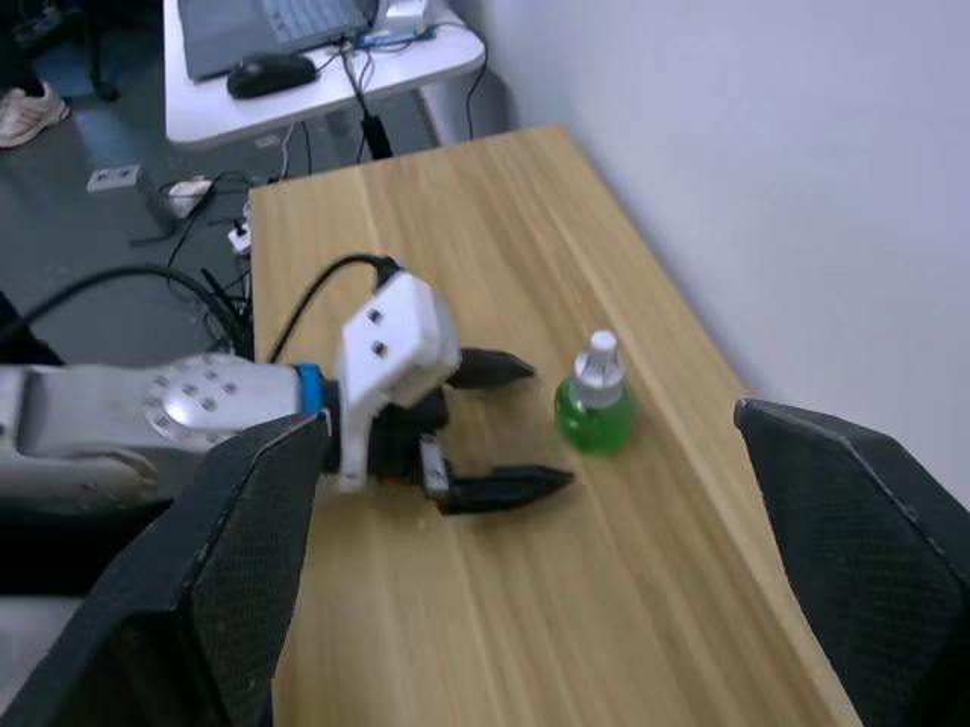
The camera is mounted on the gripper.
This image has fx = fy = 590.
(1) If the picture were rotated 90 degrees clockwise, would the green liquid bottle near <594, 400> appear below or above the laptop?
Solution: below
(2) Which way should the laptop slide to reach the nearer side edge of the photo, left or right?
Solution: left
(3) If the camera were focused on the white cap near <597, 370>, would switching to the laptop mean focusing farther away?
Solution: yes
(4) A rangefinder aimed at the green liquid bottle near <594, 400> accidentally measured the laptop instead. Is the resulting reading for the green liquid bottle near <594, 400> too high or too low?
Solution: too high
